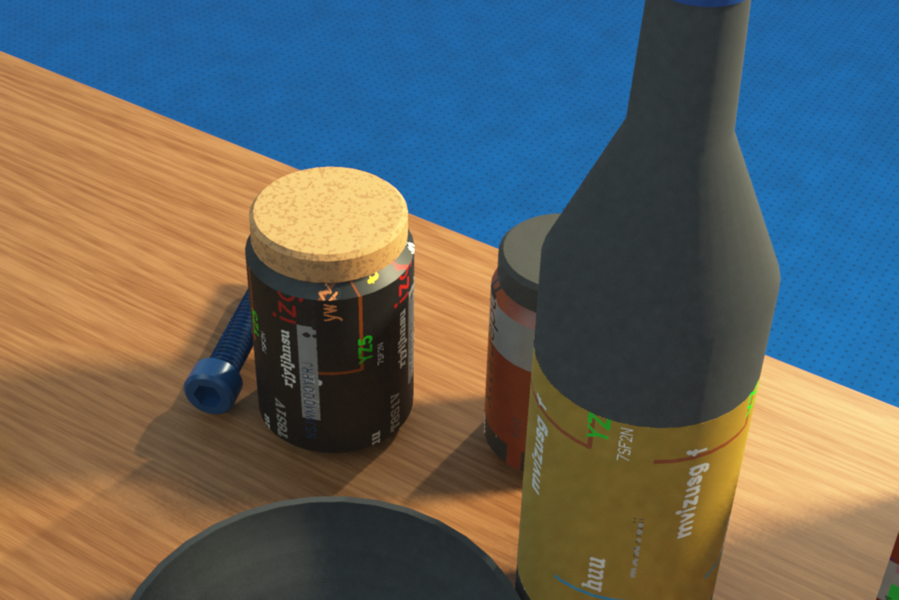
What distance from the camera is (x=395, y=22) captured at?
285.3 centimetres

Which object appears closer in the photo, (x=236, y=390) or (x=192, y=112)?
(x=236, y=390)

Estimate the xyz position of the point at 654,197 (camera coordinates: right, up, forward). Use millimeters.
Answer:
(60, 30, 411)

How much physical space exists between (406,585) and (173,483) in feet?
0.411

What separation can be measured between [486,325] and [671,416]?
277 mm

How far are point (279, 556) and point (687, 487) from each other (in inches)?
7.22

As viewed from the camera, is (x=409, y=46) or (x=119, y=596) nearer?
(x=119, y=596)

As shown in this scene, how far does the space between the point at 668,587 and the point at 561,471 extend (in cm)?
6.3

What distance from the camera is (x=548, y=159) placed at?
2481 mm

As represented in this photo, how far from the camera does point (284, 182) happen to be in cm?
60.6

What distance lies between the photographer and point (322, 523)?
569mm

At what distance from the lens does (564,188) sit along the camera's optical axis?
7.913 feet

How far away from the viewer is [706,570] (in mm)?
505

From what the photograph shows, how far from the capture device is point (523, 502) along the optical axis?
515mm

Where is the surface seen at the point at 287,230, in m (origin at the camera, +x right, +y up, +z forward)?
(-0.066, 0.029, 0.580)

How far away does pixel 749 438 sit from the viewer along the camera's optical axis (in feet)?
2.145

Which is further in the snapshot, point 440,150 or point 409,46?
point 409,46
